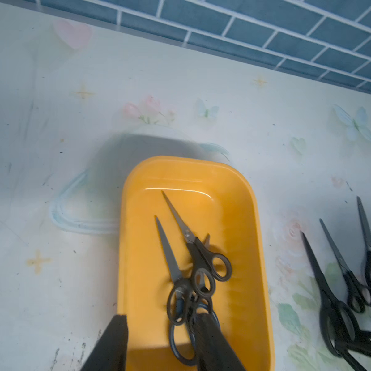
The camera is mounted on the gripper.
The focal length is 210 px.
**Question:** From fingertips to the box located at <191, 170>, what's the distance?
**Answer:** I'd put it at 18.2 centimetres.

